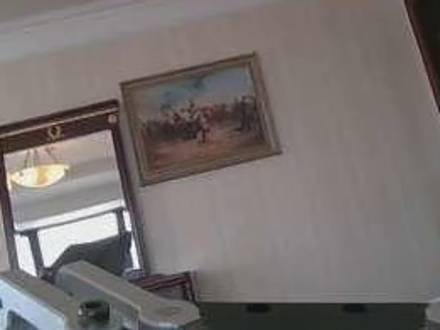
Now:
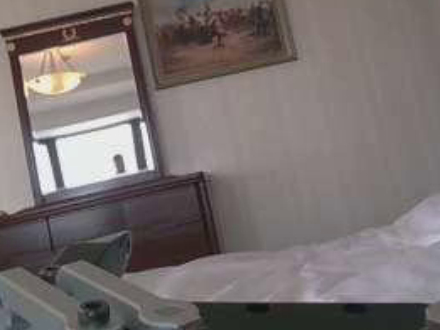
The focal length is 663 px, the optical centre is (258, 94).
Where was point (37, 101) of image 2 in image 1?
[20, 194]
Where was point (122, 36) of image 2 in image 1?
[107, 133]
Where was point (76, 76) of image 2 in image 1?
[60, 168]
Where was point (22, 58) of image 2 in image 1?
[6, 155]
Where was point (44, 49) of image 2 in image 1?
[29, 148]
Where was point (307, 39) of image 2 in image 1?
[290, 133]
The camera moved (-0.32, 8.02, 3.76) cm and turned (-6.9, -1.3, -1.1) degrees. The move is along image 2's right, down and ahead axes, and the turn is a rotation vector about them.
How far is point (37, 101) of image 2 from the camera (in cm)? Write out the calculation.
Same point in image 1: (20, 194)
Lens distortion: small
Corrected for the turn = (20, 194) rotated by (6.9, 1.3, 1.1) degrees = (38, 109)
Shift in y = 109 - 101 = 8 px, too small to triangulate
Estimated depth ~ 353.1 cm
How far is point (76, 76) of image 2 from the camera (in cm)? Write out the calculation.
Same point in image 1: (60, 168)
Lens distortion: small
Corrected for the turn = (60, 168) rotated by (6.9, 1.3, 1.1) degrees = (77, 84)
Shift in y = 84 - 76 = 8 px, too small to triangulate
Estimated depth ~ 355.6 cm
